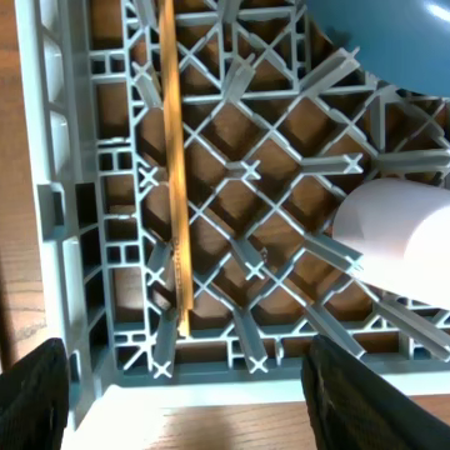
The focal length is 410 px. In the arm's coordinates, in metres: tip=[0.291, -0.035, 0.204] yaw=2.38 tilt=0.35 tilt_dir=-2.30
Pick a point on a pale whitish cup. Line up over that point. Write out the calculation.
Pale whitish cup: pixel (438, 239)
Spot straight below the gripper: (184, 251)
Gap right in the image: about 0.124 m
Gap up in the image: about 0.020 m
Image right, in the arm's axes = (cos(yaw), sin(yaw)) = (cos(2.38), sin(2.38)) = (-0.724, 0.690)
Image up, in the arm's axes = (-sin(yaw), cos(yaw)) = (-0.690, -0.724)
Move = gap right * image right + gap up * image up = 0.124 * (-0.724, 0.690) + 0.020 * (-0.690, -0.724) = (-0.104, 0.071) m
Target = tip + move = (0.291, -0.035) + (-0.104, 0.071) = (0.187, 0.036) m
Distance to move = sqrt((-0.104)^2 + 0.071^2) = 0.126 m
Already lined up (within 0.02 m)? 0.126 >= 0.02, so no
